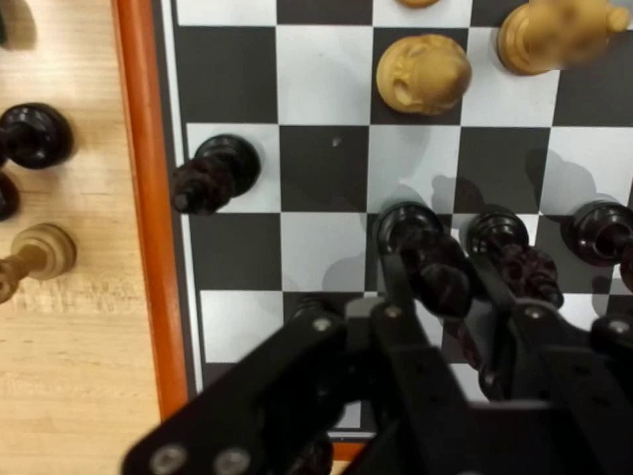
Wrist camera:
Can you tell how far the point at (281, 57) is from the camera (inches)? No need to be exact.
8
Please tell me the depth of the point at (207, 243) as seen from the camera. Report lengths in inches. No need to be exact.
9
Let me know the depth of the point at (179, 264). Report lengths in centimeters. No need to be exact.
24
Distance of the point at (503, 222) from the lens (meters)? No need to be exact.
0.21
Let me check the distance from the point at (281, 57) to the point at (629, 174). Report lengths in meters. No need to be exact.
0.16
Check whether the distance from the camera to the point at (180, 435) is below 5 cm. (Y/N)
N
